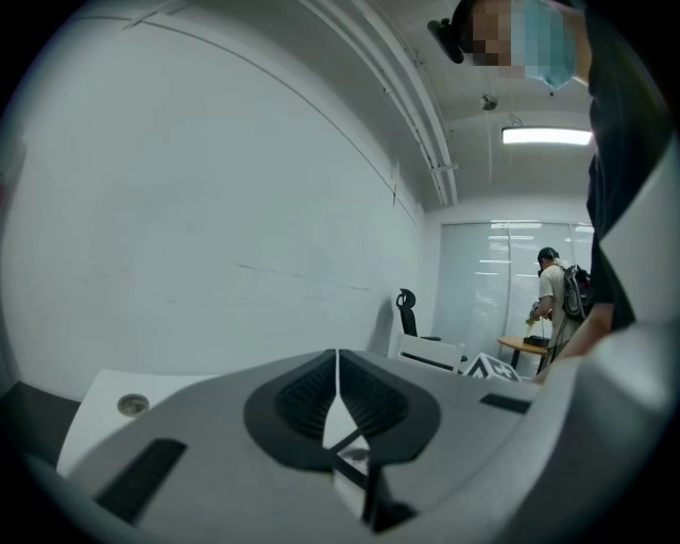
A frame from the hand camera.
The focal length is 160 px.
| viewer distance to pixel (482, 225) | 2.0 meters |
| camera range to pixel (459, 147) | 1.9 meters |
| less depth (pixel (444, 145) vs pixel (405, 169)) | pixel (444, 145) |
